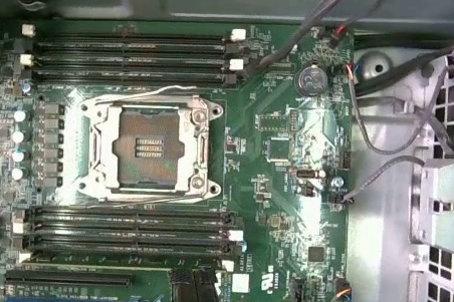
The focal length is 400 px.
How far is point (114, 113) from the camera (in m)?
0.282
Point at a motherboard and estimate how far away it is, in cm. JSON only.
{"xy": [125, 160], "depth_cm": 28.4}
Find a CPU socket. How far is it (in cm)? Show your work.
Pixel: (149, 137)
Edge pixels: (89, 146), (208, 149)
Size in pixels = √((208 - 89)² + (149 - 146)²) = 119 px
True size ≈ 8.5 cm
Distance from the camera = focal length × true size / size in pixels = 400 × 8.5 / 119 = 28.6 cm
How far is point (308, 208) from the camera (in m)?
0.284
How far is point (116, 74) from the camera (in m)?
0.284
